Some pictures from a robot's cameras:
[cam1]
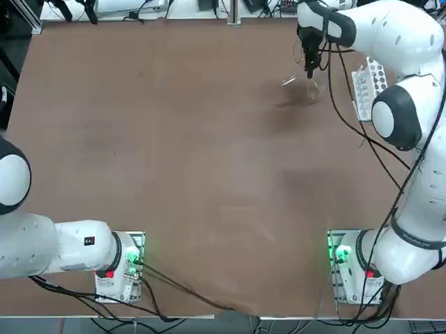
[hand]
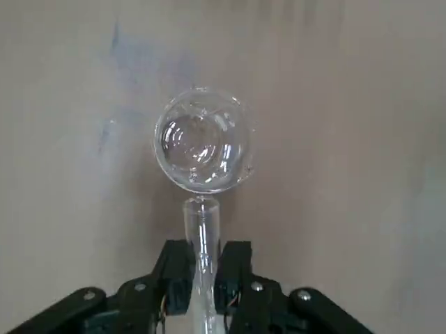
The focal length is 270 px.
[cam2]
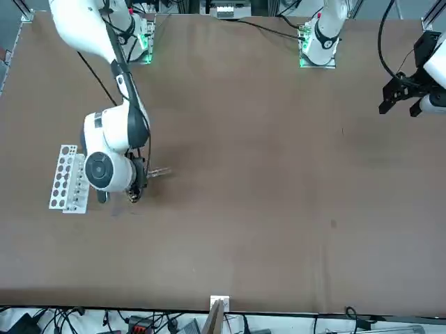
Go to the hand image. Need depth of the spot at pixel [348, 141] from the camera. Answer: around 0.338 meters
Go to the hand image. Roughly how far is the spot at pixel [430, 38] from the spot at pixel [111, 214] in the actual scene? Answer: around 0.458 meters
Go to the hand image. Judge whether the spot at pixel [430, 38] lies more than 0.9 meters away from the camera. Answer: no
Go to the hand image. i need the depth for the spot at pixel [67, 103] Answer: around 0.256 meters
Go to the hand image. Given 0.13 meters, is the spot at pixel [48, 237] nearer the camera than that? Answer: no
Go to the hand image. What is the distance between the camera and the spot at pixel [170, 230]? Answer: around 0.290 meters
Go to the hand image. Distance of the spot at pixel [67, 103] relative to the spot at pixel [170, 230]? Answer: around 0.162 meters
